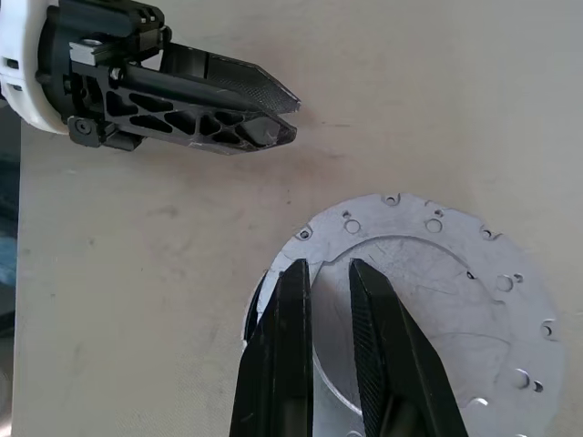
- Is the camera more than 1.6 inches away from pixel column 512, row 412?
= yes
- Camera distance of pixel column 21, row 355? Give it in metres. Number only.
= 0.172
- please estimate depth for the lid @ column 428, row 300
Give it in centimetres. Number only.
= 10.2
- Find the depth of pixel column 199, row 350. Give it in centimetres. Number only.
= 15.5
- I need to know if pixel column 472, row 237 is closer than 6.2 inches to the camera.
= yes
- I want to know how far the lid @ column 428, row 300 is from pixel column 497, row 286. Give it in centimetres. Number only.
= 1.9
